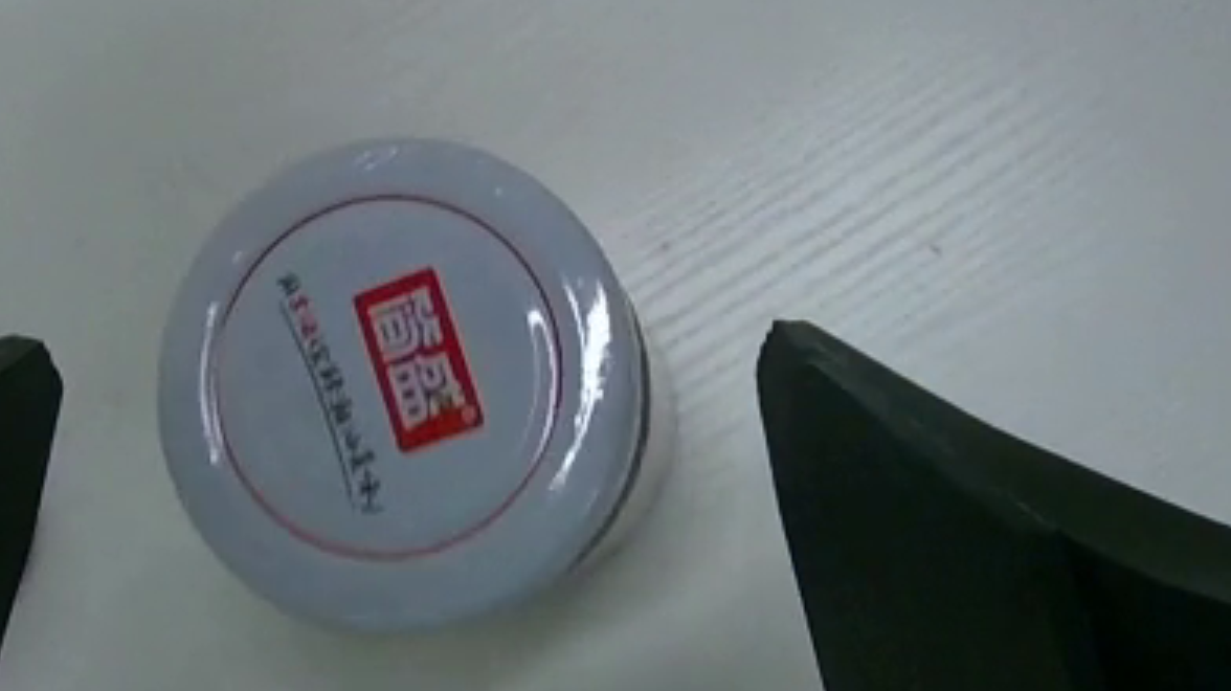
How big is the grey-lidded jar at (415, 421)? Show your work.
Physical span ≈ 6.0 cm
Edges: (289, 168), (506, 604)
Span in the image = √((506 − 289)² + (604 − 168)²) = 487 px
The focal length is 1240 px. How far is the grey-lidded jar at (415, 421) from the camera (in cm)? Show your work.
Distance from the camera = focal length × physical span ÷ span in the image = 1240 × 6.0 ÷ 487 = 15.3 cm
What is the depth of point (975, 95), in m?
0.24
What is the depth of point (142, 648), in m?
0.25
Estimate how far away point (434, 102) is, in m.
0.26
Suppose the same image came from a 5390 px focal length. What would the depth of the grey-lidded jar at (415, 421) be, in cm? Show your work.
Distance from the camera = focal length × physical span ÷ span in the image = 5390 × 6.0 ÷ 487 = 66.4 cm
